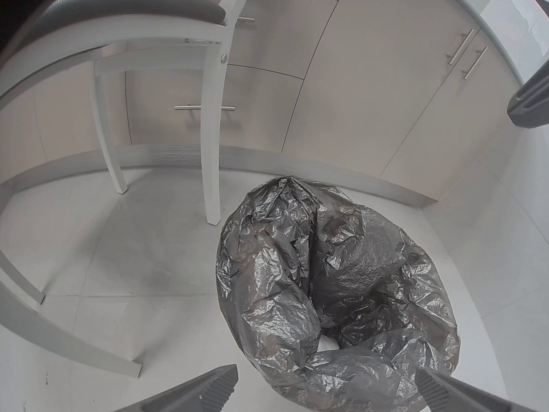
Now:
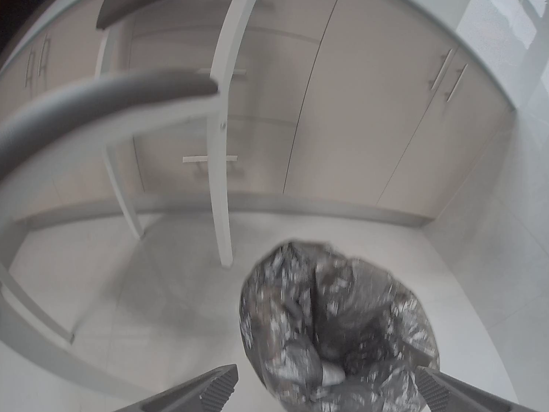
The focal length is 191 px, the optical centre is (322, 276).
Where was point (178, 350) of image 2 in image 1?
[150, 314]
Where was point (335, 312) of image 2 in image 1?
[336, 266]
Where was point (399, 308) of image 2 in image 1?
[411, 271]
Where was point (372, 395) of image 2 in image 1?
[386, 368]
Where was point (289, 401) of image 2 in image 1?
[275, 368]
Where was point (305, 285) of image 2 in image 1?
[304, 229]
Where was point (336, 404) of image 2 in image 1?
[341, 378]
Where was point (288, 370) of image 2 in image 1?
[276, 324]
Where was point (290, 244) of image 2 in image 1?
[289, 179]
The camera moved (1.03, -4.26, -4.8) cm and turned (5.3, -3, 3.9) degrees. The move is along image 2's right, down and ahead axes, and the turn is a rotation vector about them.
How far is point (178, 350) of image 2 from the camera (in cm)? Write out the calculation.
Same point in image 1: (150, 314)
Lens distortion: too large to triangulate
Depth by eye ≈ 33.6 cm
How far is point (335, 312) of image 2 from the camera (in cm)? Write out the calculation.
Same point in image 1: (336, 266)
Lens distortion: small
Corrected for the turn = (336, 266) rotated by (-5.3, 3, -3.9) degrees = (346, 282)
Shift in y = 282 - 312 = -30 px
Pixels from centre = 282 - 276 = 6 px
Depth = (focal length · move down - pixels from centre · move ahead) / shift = (191 · (-4.26) - 6 · (-4.8)) / (-30) = (-813.66 - (-28.8)) / (-30) = -784.86 / (-30) = 26.2 cm
